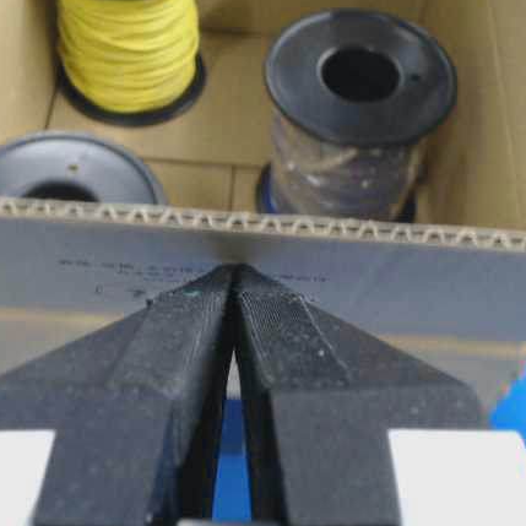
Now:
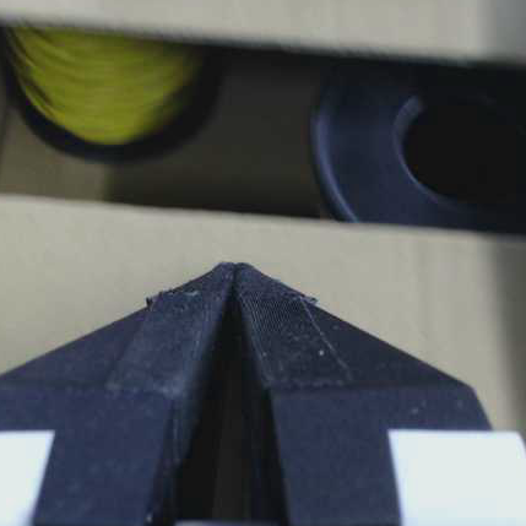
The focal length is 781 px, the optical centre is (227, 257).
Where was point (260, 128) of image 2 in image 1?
[233, 104]
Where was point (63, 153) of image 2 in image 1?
[93, 120]
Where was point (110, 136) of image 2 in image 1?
[128, 106]
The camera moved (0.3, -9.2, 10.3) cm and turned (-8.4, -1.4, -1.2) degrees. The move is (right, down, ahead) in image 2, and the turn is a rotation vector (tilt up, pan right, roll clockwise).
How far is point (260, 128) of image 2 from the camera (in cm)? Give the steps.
In image 1: (233, 104)
Lens distortion: small
Corrected for the turn = (233, 104) rotated by (8.4, 1.4, 1.2) degrees = (257, -19)
Shift in y = -19 - 128 = -147 px
Pixels from centre = -19 - 257 = -276 px
Depth = (focal length · move down - pixels from centre · move ahead) / shift = (781 · (-9.2) - (-276) · 10.3) / (-147) = (-7185.2 - (-2842.8)) / (-147) = -4342.4 / (-147) = 29.5 cm
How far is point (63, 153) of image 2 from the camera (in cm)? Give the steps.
In image 1: (93, 120)
Lens distortion: small
Corrected for the turn = (93, 120) rotated by (8.4, 1.4, 1.2) degrees = (112, -4)
Shift in y = -4 - 153 = -157 px
Pixels from centre = -4 - 257 = -261 px
Depth = (focal length · move down - pixels from centre · move ahead) / shift = (781 · (-9.2) - (-261) · 10.3) / (-157) = (-7185.2 - (-2688.3)) / (-157) = -4496.9 / (-157) = 28.6 cm
